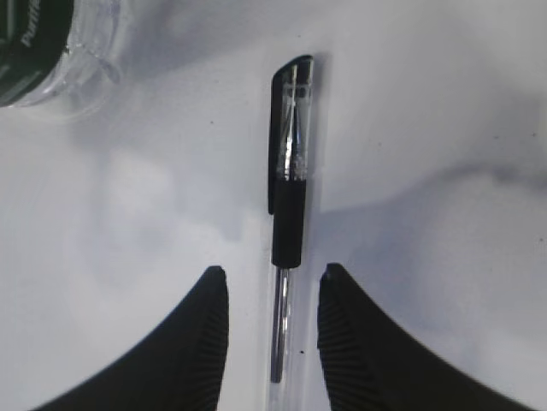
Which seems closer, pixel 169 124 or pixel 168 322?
pixel 168 322

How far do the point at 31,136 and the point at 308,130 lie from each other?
101 millimetres

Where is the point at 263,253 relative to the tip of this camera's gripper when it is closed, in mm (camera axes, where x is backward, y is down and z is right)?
(-28, -3, -3)

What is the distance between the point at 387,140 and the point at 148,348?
0.094m

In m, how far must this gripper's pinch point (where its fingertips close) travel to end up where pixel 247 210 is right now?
0.033

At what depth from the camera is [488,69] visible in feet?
0.417

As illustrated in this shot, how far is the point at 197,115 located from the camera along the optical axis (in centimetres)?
14.2

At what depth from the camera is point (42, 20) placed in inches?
4.00

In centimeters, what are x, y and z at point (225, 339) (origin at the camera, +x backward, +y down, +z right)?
(-10.8, 3.9, -1.3)

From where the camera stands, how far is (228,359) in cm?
16.1

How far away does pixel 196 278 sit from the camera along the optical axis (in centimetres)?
15.5

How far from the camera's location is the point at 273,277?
150 millimetres

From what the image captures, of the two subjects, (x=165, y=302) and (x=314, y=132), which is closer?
(x=314, y=132)

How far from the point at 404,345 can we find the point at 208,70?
0.102 meters

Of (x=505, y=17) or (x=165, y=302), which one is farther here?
(x=165, y=302)

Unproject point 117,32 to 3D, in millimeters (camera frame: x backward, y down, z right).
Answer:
(-140, -52, -52)

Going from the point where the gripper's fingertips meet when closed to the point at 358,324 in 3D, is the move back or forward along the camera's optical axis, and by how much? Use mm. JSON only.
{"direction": "back", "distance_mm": 36}

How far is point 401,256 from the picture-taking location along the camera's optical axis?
5.61 inches

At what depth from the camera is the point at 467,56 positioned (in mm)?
127

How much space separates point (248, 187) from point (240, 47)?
1.82 inches

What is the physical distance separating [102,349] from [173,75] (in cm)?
11.1

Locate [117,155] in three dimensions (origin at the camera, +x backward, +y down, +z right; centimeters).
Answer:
(-15.0, -1.2, -5.6)

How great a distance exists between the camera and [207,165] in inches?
5.73

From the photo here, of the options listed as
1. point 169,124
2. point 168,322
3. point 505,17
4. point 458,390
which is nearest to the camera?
point 458,390

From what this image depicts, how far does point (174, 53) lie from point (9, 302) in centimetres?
12.1

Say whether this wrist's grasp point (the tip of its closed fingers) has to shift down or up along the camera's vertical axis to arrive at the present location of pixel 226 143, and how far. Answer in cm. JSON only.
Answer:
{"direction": "up", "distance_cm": 4.1}

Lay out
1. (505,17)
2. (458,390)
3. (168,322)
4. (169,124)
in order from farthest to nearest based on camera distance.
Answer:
1. (169,124)
2. (505,17)
3. (168,322)
4. (458,390)
